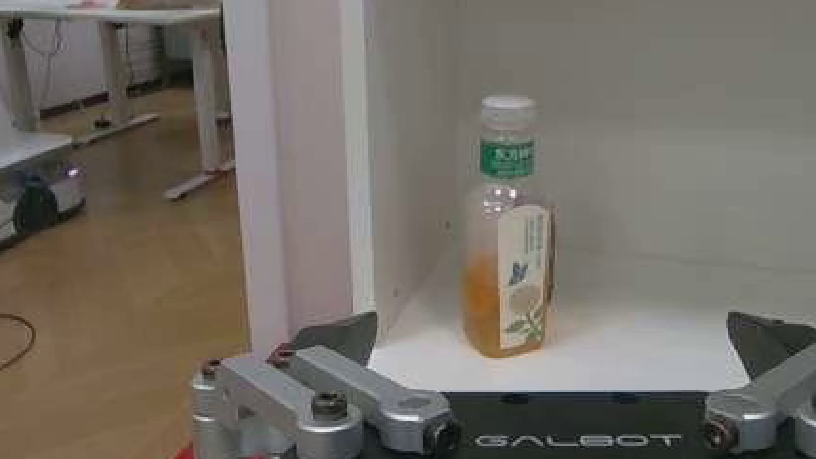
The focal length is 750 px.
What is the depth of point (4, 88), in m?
3.454
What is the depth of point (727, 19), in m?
0.708
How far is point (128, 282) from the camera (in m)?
2.327
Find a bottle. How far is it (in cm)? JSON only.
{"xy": [506, 279], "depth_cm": 57.3}
